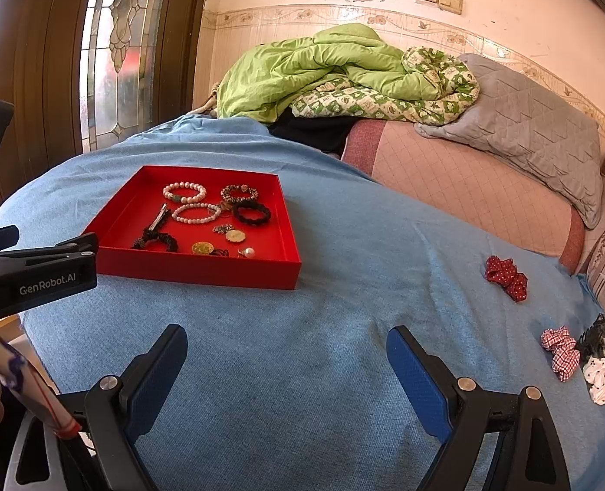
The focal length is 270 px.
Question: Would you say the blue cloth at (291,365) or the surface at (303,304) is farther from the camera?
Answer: the surface at (303,304)

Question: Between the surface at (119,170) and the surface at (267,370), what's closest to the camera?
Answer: the surface at (267,370)

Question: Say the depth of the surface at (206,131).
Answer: 71.1 cm

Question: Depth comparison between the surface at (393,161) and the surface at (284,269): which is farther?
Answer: the surface at (393,161)

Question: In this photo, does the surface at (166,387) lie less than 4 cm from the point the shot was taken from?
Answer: nope

